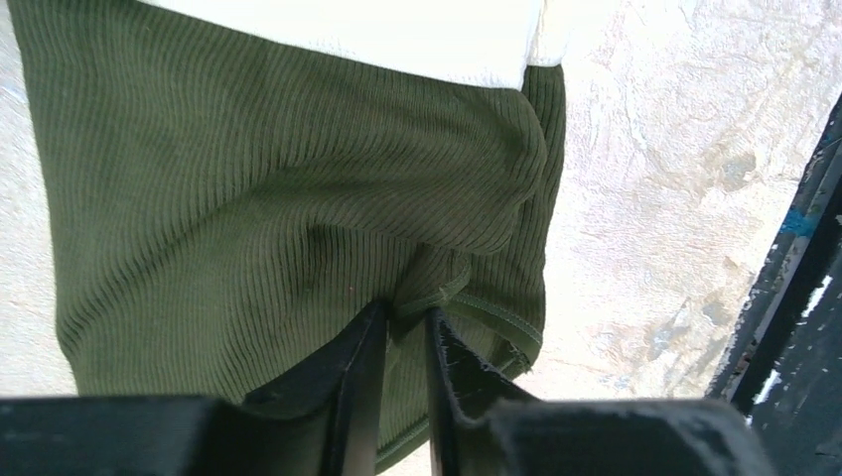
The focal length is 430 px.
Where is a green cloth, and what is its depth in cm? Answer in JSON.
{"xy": [288, 182], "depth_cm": 11.8}
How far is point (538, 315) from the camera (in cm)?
15.3
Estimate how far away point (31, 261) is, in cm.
14.1
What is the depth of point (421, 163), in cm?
11.7
